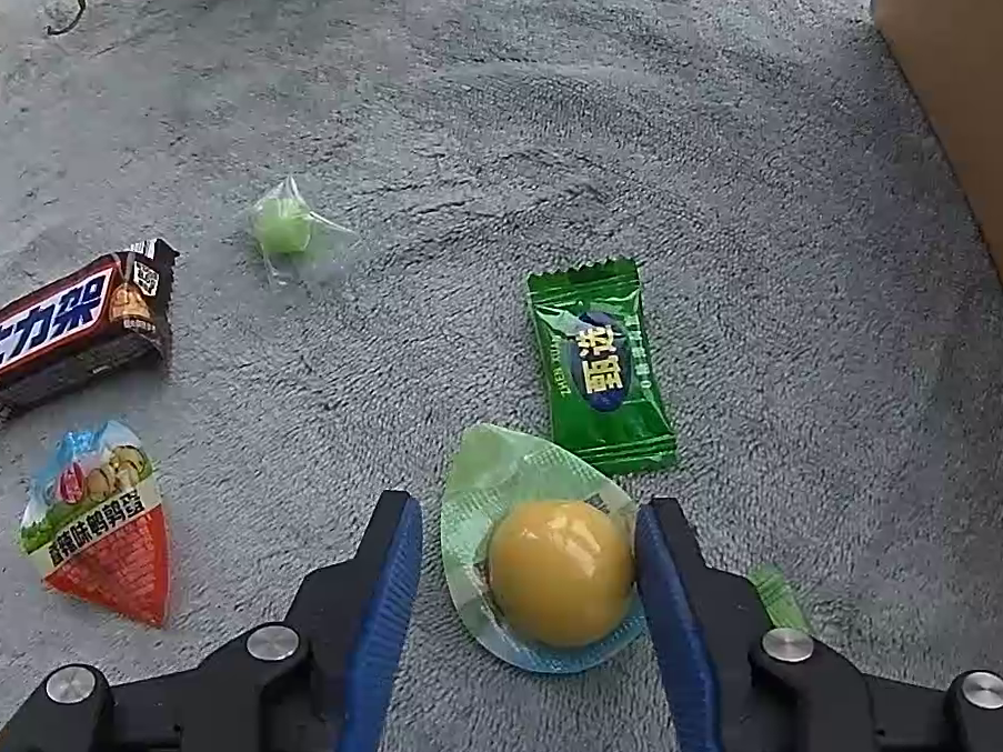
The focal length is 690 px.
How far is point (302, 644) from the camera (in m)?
0.07
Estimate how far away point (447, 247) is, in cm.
16.6
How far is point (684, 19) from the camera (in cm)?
19.9
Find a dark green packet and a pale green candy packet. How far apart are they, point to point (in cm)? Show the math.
Dark green packet: pixel (605, 403), depth ≈ 13.9 cm
Pale green candy packet: pixel (501, 469), depth ≈ 13.5 cm
Offset across the image ≈ 2.5 cm
Depth offset = 13.9 - 13.5 = 0.4 cm
Straight-line distance = √(offset across the image² + depth offset²) = √(2.5² + 0.4²) = 2.5 cm
